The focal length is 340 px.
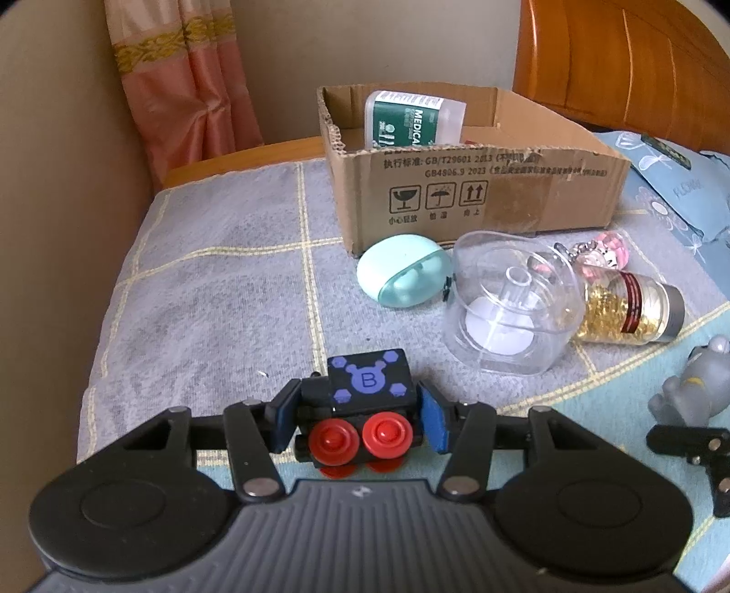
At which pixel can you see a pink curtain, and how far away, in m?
(183,91), 0.452 m

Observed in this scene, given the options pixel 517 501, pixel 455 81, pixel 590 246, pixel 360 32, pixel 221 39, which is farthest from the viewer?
pixel 455 81

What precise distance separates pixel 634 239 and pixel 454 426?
307 millimetres

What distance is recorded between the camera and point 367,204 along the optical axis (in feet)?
0.666

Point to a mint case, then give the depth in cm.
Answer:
[402, 269], 19.6 cm

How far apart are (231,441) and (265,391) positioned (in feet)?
0.310

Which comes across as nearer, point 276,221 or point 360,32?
point 276,221

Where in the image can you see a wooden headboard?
(616, 59)

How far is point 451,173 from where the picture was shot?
0.195 m

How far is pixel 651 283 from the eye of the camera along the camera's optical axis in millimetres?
154

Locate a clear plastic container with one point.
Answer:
(511,310)

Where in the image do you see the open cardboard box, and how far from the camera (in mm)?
(479,201), 216 mm

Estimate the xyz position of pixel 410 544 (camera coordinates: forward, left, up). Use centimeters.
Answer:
(4.5, -0.8, -3.8)

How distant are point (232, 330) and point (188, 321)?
0.033 metres

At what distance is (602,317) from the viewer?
0.156 metres

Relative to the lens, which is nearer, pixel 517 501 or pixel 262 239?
pixel 517 501

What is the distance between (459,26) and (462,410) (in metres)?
0.990

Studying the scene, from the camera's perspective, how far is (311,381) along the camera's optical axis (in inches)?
5.41

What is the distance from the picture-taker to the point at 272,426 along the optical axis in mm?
101

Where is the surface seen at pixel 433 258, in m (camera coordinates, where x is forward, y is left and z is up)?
(0.204, -0.045, 0.029)

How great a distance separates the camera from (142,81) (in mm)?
403

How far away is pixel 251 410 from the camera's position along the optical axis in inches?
4.06
